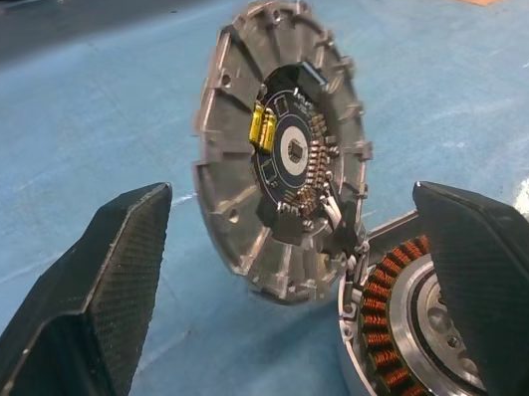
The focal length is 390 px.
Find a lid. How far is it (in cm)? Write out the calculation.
Location: (284, 156)
Opposite edges: (279, 301), (286, 1)
Size in the image = sqrt((286 - 279)^2 + (301 - 1)^2) = 300 px
True size ≈ 10.0 cm
Depth = focal length * true size / size in the image = 390 * 10.0 / 300 = 13.0 cm
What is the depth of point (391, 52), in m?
0.34
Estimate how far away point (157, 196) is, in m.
0.10
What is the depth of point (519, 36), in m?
0.35
